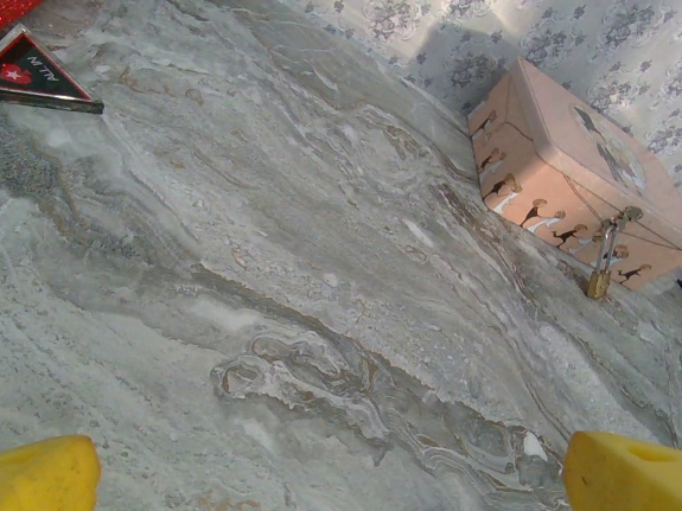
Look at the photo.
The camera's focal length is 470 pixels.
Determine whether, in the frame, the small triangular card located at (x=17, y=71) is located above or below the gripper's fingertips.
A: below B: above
B
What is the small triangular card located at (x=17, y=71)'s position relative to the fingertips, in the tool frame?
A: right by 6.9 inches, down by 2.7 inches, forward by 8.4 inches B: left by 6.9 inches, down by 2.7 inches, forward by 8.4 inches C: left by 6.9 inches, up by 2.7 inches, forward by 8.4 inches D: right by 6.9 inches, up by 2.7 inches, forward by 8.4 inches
C
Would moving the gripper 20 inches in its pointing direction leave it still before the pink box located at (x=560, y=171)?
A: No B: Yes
A
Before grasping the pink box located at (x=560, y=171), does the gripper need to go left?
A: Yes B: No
B
